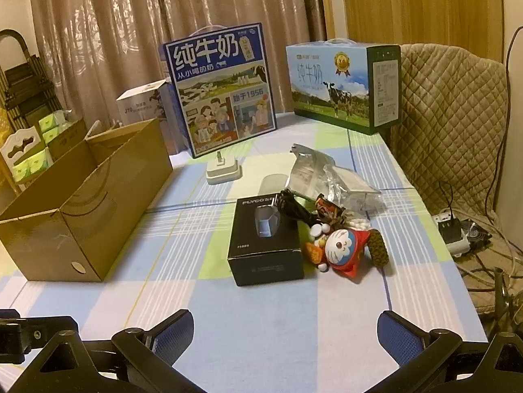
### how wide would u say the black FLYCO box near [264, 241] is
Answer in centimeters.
7.7 cm

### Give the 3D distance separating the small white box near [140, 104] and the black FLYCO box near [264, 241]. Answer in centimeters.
54.6 cm

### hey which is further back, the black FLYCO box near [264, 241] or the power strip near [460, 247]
The power strip

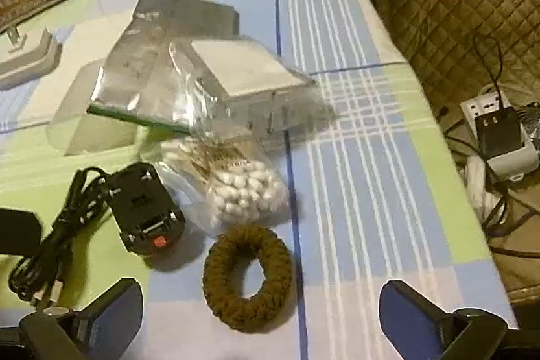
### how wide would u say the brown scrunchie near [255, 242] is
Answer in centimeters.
4.1 cm

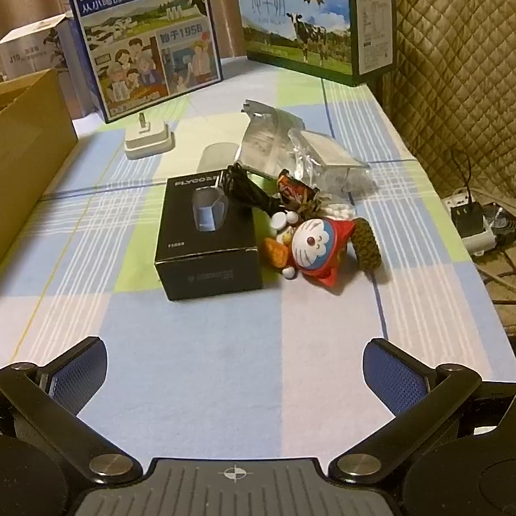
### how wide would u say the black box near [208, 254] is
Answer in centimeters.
7.7 cm

